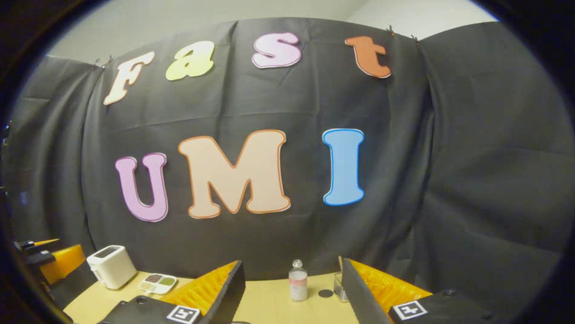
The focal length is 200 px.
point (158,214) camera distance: 60.1 centimeters
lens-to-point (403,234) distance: 73.2 centimeters
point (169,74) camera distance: 61.6 centimeters
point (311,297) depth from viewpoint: 52.8 centimeters
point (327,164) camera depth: 68.7 centimeters
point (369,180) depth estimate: 70.9 centimeters
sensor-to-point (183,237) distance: 61.6 centimeters
